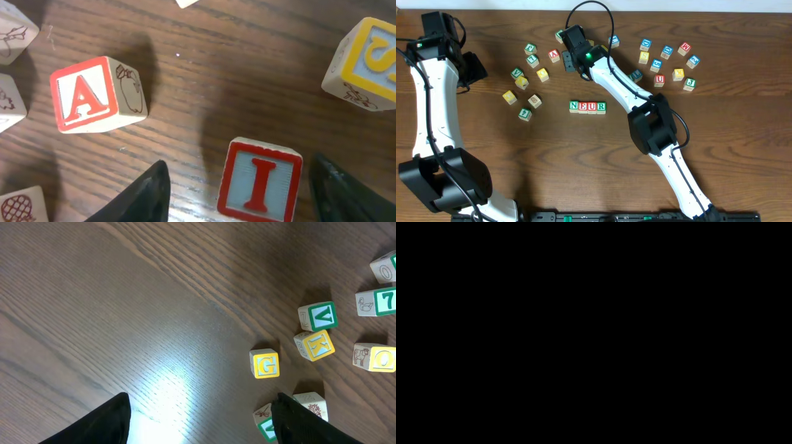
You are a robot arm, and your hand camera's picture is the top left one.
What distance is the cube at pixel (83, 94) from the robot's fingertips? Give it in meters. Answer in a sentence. From the end effector fingertips to the cube at pixel (83, 94) it is 0.075 m.
